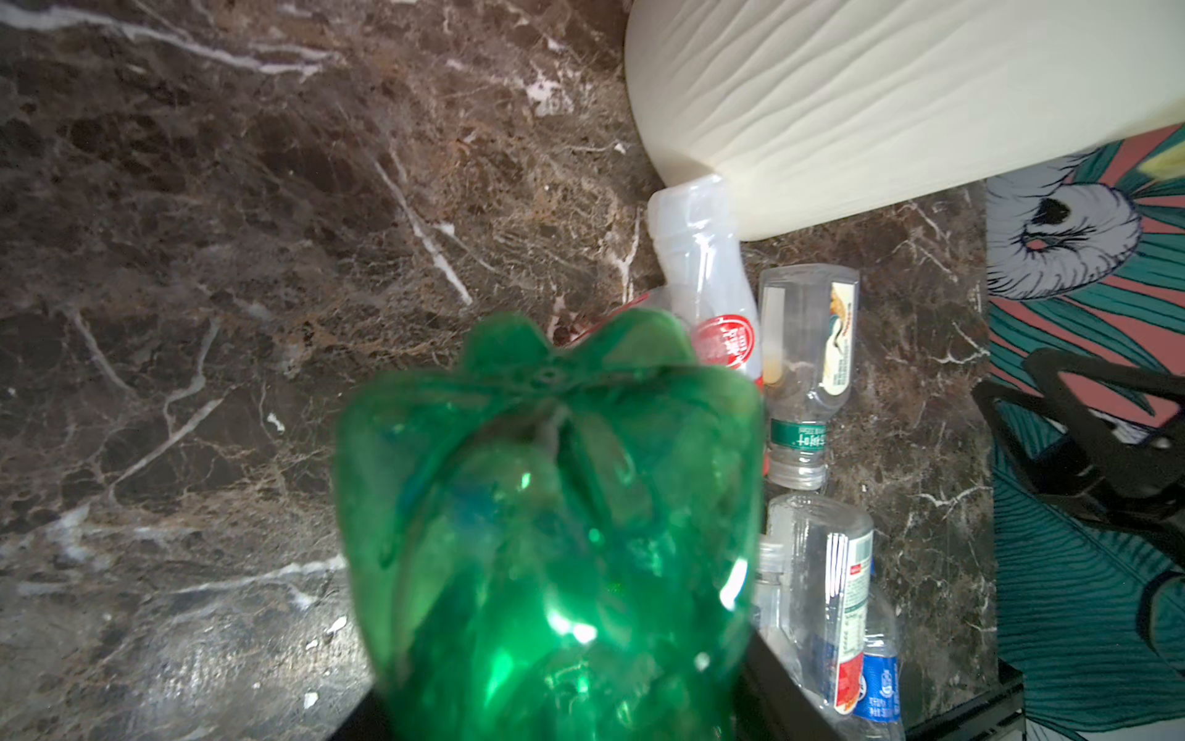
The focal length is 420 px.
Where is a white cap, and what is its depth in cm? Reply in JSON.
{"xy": [693, 207], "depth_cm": 25.2}
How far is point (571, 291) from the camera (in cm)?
27.5
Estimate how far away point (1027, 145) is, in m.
0.193
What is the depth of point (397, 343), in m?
0.222
